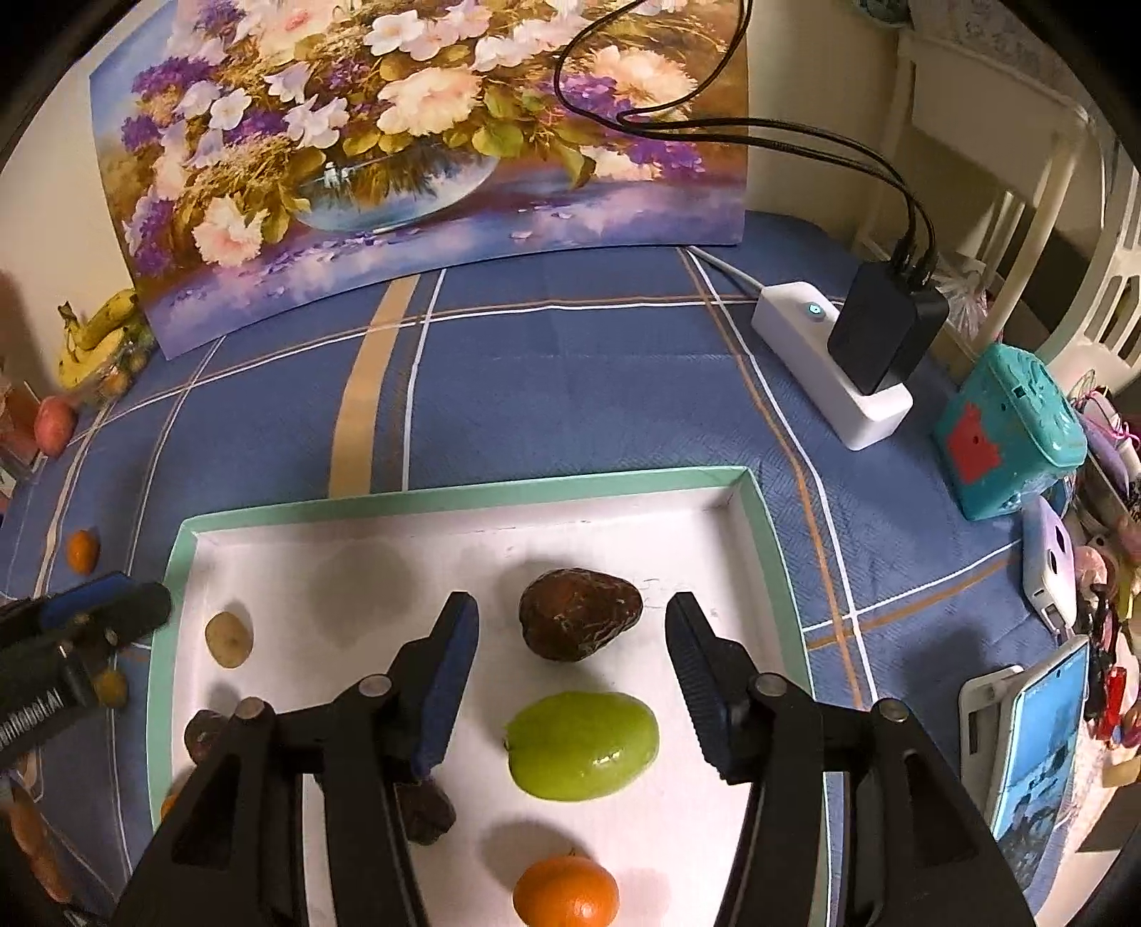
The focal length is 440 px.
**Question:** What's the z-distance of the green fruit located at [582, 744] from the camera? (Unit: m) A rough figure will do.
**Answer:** 0.11 meters

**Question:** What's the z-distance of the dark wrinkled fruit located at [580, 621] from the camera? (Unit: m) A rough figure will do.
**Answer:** 0.14 meters

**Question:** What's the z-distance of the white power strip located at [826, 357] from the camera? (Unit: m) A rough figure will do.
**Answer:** 0.21 meters

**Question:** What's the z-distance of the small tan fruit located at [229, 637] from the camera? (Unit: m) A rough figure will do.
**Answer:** 0.15 meters

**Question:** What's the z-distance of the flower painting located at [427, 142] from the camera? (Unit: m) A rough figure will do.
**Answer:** 0.23 meters

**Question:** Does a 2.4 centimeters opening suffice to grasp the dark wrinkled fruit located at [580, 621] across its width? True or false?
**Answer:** false

